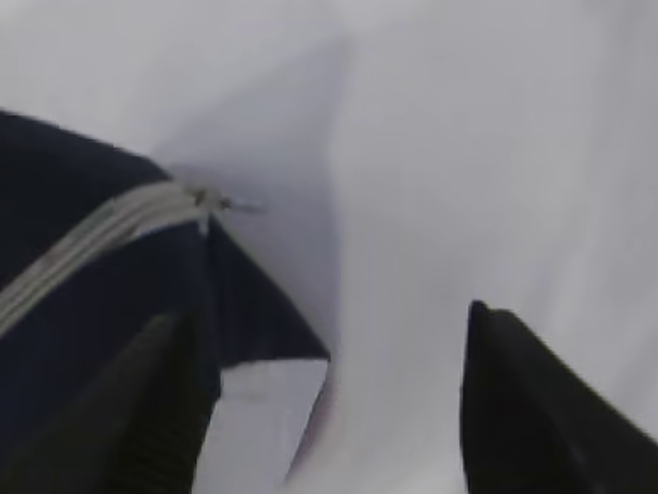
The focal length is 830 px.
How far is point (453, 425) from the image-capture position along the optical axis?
1.246 ft

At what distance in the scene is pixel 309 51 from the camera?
0.408 m

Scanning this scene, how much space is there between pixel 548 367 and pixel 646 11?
0.331 metres

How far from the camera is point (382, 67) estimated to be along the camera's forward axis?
15.80 inches

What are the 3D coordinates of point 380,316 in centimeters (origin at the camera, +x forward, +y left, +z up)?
(39.0, -2.4, -3.2)

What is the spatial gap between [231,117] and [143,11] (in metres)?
0.076

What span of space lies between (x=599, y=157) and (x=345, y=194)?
4.69 inches

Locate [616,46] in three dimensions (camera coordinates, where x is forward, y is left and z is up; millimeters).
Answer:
(383, -134, 93)

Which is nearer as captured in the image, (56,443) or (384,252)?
(56,443)

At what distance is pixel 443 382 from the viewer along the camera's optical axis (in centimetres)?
38.2

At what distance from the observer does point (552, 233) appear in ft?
1.251

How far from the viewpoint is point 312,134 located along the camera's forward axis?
0.405m

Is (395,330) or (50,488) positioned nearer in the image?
(50,488)

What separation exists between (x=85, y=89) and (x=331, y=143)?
5.26 inches

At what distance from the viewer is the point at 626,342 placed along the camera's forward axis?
1.219 feet

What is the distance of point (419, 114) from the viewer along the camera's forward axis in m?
0.396

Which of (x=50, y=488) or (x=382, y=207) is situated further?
(x=382, y=207)

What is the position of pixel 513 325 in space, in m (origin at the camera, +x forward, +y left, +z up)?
(0.112, -0.025, -0.010)

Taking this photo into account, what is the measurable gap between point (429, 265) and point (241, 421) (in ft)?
0.368

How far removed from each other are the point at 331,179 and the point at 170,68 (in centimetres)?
10.3

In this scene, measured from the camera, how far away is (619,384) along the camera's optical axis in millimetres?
370
